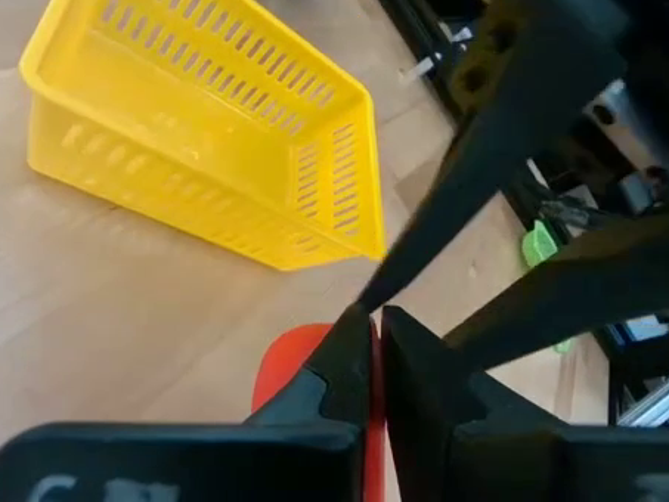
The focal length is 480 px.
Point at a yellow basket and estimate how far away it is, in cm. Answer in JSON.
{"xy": [201, 120], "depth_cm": 26.0}
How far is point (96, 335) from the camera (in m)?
0.177
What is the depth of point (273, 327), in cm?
23.8
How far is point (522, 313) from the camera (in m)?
0.120
